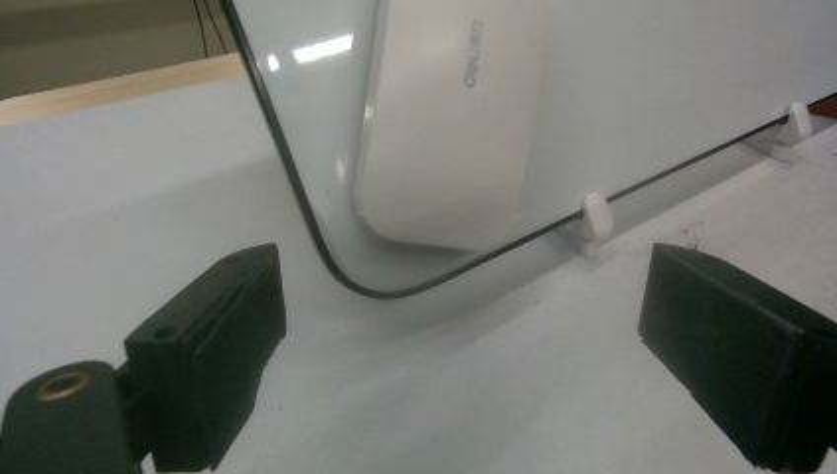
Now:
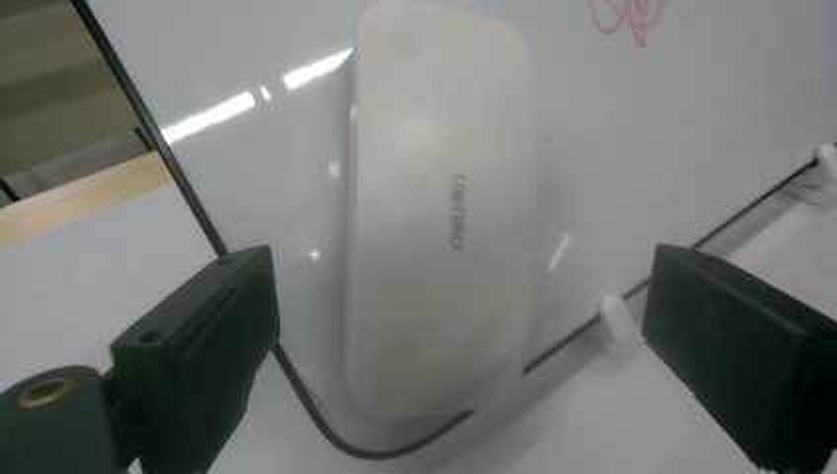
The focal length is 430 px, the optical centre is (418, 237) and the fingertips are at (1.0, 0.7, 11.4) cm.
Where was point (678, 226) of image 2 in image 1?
[657, 147]
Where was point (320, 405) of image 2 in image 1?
[327, 237]
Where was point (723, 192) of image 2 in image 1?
[701, 126]
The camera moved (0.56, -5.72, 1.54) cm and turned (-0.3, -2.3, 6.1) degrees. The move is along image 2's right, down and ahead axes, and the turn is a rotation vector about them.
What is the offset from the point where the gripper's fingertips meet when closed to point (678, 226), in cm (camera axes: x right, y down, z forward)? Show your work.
Same point in image 1: (657, 147)
Lens distortion: small
Corrected for the turn = (657, 147) rotated by (0.3, 2.3, -6.1) degrees = (669, 116)
Disparity in y = 116 - 226 = -110 px
Pixels from centre = 116 - 237 = -121 px
Depth = (focal length * move down - pixels from centre * move ahead) / disparity = (430 * (-5.72) - (-121) * 1.54) / (-110) = (-2459.6 - (-186.34)) / (-110) = -2273.26 / (-110) = 20.7 cm
Right of the camera = (x - centre x) * depth / focal length = (678 - 418) * 20.7 / 430 = 12.5 cm
Down from the camera = (y - centre y) * depth / focal length = (226 - 237) * 20.7 / 430 = -0.5 cm
From the fingertips = (right, down, depth) - fingertips = (12.5, -0.5, 20.7) - (1.0, 0.7, 11.4) = (11.5, -1.2, 9.3) cm
Between the fingers? no
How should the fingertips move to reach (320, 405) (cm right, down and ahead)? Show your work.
Same point in image 1: (327, 237)
Lens distortion: small
Corrected for the turn = (327, 237) rotated by (0.3, 2.3, -6.1) degrees = (345, 243)
Disparity in y = 243 - 405 = -162 px
Pixels from centre = 243 - 237 = 6 px
Depth = (focal length * move down - pixels from centre * move ahead) / disparity = (430 * (-5.72) - 6 * 1.54) / (-162) = (-2459.6 - 9.24) / (-162) = -2468.84 / (-162) = 15.2 cm
Right of the camera = (x - centre x) * depth / focal length = (320 - 418) * 15.2 / 430 = -3.5 cm
Down from the camera = (y - centre y) * depth / focal length = (405 - 237) * 15.2 / 430 = 5.9 cm
From the fingertips = (right, down, depth) - fingertips = (-3.5, 5.9, 15.2) - (1.0, 0.7, 11.4) = (-4.5, 5.2, 3.8) cm
Between the fingers? no
